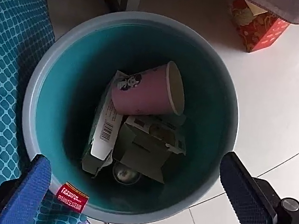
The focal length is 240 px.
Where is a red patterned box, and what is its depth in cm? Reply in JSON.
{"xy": [260, 29], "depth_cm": 60.6}
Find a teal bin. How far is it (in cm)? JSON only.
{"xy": [65, 76], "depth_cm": 30.4}
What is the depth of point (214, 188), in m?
0.609
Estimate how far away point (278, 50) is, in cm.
71.9
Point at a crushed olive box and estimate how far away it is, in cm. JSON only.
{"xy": [147, 150], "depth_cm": 32.4}
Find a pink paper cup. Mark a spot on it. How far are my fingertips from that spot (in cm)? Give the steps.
Where the fingertips would meet: at (138, 160), depth ≈ 12.9 cm
Pink paper cup: at (147, 92), depth ≈ 30.0 cm
Ahead = object depth − fingertip depth = 30.0 − 12.9 = 17.1 cm
Right of the fingertips ≈ 1.2 cm
Down from the fingertips ≈ -4.0 cm
Total distance = √(ahead² + right² + down²) = √(17.1² + 1.2² + (-4.0)²) = 17.6 cm
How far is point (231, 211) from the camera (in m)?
0.587
